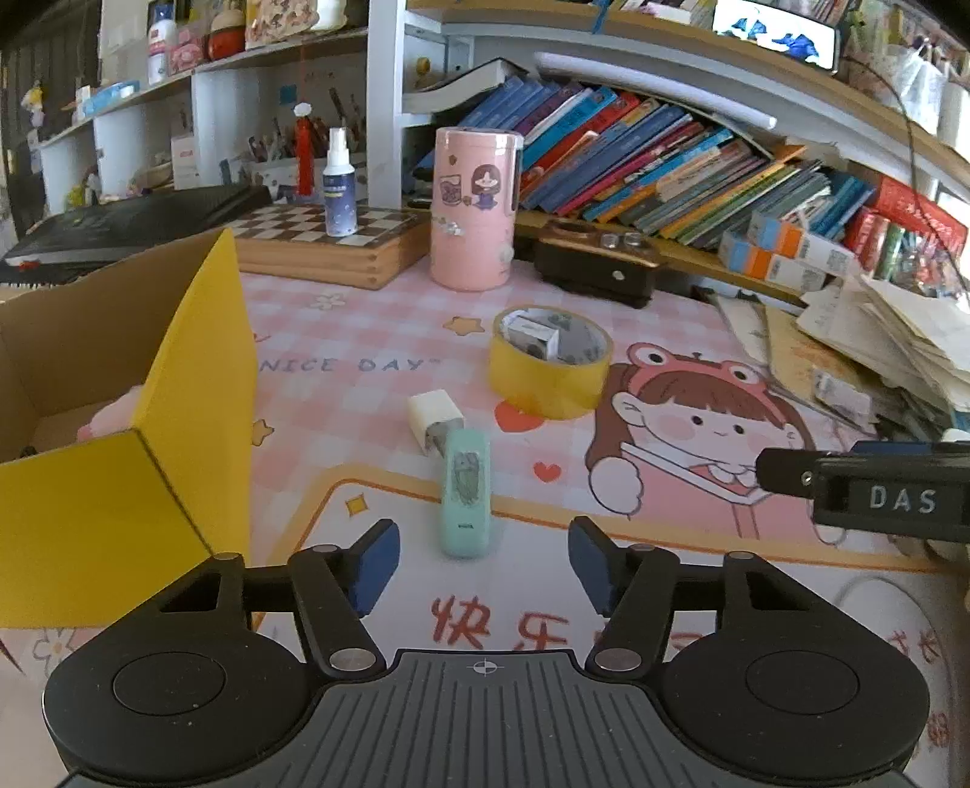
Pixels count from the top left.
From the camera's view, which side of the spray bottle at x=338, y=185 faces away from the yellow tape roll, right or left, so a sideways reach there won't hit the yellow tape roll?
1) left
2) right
1
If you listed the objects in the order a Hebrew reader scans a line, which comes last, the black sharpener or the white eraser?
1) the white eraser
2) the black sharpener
1
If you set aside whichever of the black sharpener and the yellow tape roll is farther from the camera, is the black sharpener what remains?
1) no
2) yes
1
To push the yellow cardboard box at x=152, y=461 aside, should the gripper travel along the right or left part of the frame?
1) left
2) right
1
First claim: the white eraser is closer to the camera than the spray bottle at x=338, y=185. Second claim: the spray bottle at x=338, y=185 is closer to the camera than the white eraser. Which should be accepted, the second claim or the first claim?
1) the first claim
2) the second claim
1
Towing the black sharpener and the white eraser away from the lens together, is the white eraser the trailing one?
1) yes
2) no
1
